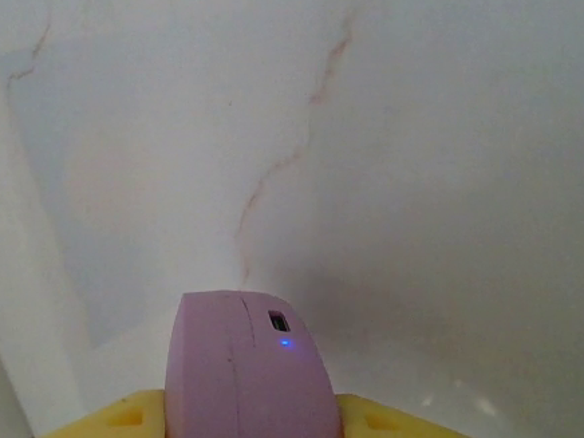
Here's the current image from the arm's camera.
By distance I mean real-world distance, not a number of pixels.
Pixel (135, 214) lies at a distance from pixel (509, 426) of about 12.6 cm.
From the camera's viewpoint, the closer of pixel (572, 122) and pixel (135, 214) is pixel (572, 122).
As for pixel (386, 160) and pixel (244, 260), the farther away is pixel (244, 260).
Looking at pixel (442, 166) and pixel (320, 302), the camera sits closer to pixel (442, 166).
